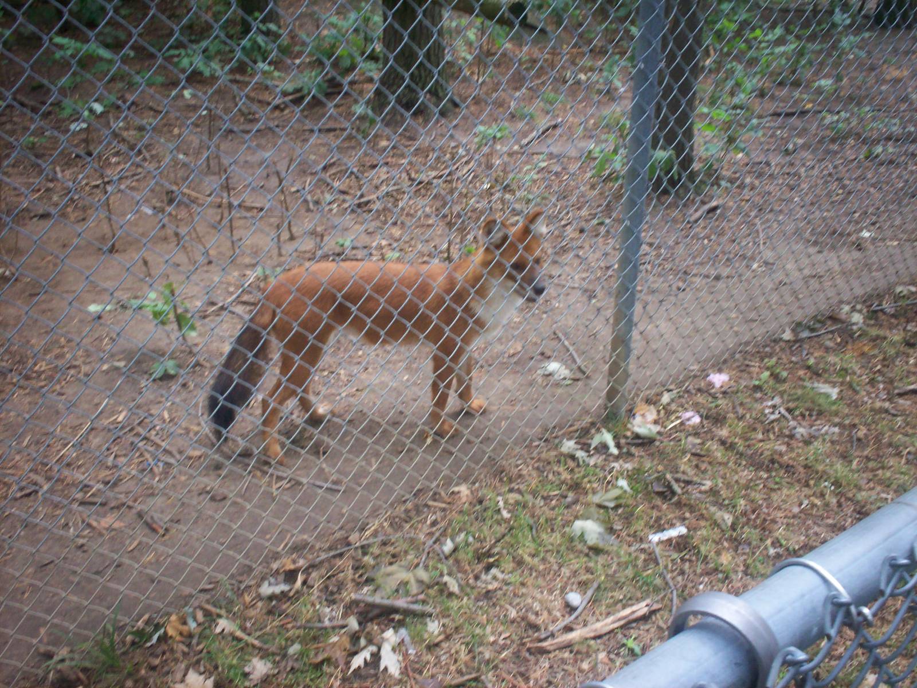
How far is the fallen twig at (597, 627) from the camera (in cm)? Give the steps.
Edges: (536, 651), (660, 604)
True span: about 28.2 cm
Apparent span = sqrt((660 - 536)^2 + (651 - 604)^2) = 133 px
Focal length: about 950 px
Depth = focal length * true span / apparent span = 950 * 28.2 / 133 = 201.4 cm
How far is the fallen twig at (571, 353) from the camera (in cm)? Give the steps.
Edges: (556, 329), (587, 376)
True span: about 18.5 cm
Apparent span = sqrt((587 - 556)^2 + (376 - 329)^2) = 56 px
Depth = focal length * true span / apparent span = 950 * 18.5 / 56 = 313.8 cm
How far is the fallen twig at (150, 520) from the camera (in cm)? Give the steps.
Edges: (135, 510), (164, 534)
True span: about 9.3 cm
Apparent span = sqrt((164 - 135)^2 + (534 - 510)^2) = 38 px
Depth = focal length * true span / apparent span = 950 * 9.3 / 38 = 232.5 cm
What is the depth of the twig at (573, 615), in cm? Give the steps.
Edges: (538, 639), (599, 583)
True span: about 18.3 cm
Apparent span = sqrt((599 - 538)^2 + (639 - 583)^2) = 83 px
Depth = focal length * true span / apparent span = 950 * 18.3 / 83 = 209.5 cm
